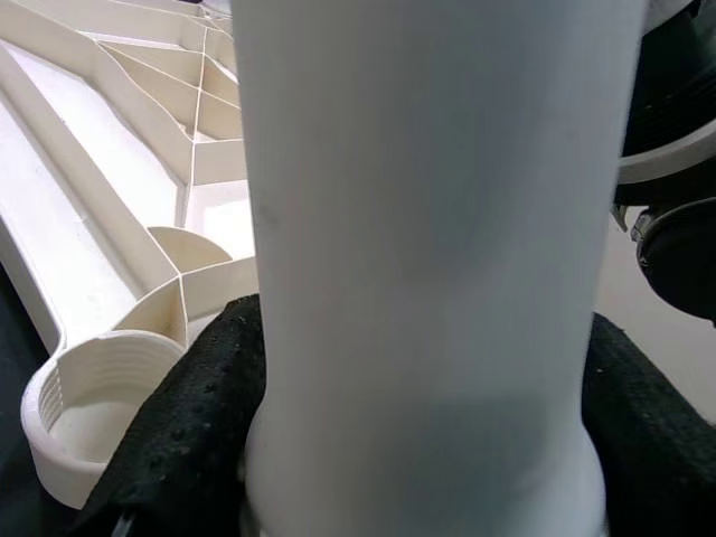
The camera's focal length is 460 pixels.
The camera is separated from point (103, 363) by 168 mm.
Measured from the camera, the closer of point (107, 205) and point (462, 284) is point (462, 284).
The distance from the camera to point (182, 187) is 323 mm.
